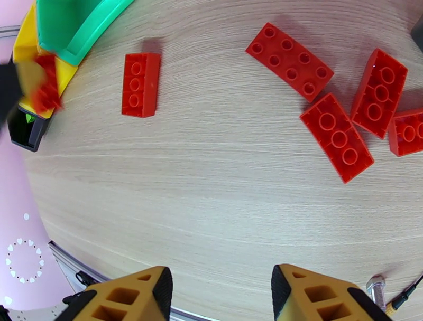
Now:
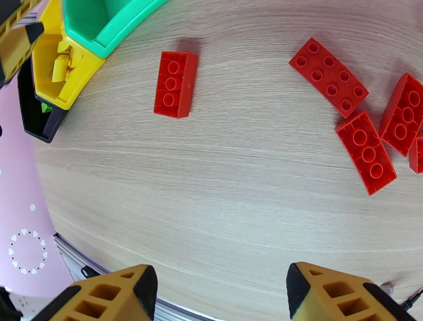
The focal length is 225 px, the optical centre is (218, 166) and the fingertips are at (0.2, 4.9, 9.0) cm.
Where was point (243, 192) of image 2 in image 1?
[213, 188]
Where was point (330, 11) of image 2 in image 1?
out of view
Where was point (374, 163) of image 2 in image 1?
[346, 148]
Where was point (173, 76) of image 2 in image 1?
[137, 77]
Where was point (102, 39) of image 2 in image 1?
[73, 48]
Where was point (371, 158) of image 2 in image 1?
[342, 142]
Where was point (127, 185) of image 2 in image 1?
[107, 188]
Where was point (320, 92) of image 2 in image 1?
[280, 77]
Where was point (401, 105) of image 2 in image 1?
[373, 84]
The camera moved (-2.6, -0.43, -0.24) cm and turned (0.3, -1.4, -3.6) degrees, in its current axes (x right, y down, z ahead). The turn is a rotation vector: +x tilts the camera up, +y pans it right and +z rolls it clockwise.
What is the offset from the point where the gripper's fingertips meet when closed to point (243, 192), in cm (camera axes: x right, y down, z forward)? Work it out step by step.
Same point in image 1: (213, 188)
Lens distortion: small
Corrected for the turn = (213, 188) rotated by (-0.3, 1.4, 3.6) degrees = (217, 189)
Shift in x = 217 − 243 = -26 px
Pixels from centre = 217 − 218 = -1 px
Depth = (focal length × move right − pixels from centre × move ahead) / shift = (225 × (-2.6) − (-1) × (-0.24)) / (-26) = (-585 − 0.24) / (-26) = -585.24 / (-26) = 22.5 cm
Right of the camera = (x − centre x) × depth / focal length = (243 − 218) × 22.5 / 225 = 2.5 cm
Down from the camera = (y − centre y) × depth / focal length = (192 − 166) × 22.5 / 225 = 2.6 cm
From the fingertips = (right, down, depth) − fingertips = (2.5, 2.6, 22.5) − (0.2, 4.9, 9.0) = (2.3, -2.3, 13.5) cm
Would closing now pinch that exact spot? no
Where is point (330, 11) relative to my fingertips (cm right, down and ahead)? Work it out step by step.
Same point in image 1: out of view, so can't triangulate
Depth by eye ≈ 13.9 cm
Right of the camera ≈ 10.0 cm
Down from the camera ≈ -13.7 cm
From the fingertips = (right, down, depth) − fingertips = (10.0, -13.7, 13.9) − (0.2, 4.9, 9.0) = (9.8, -18.6, 4.9) cm
Would closing now pinch that exact spot? no
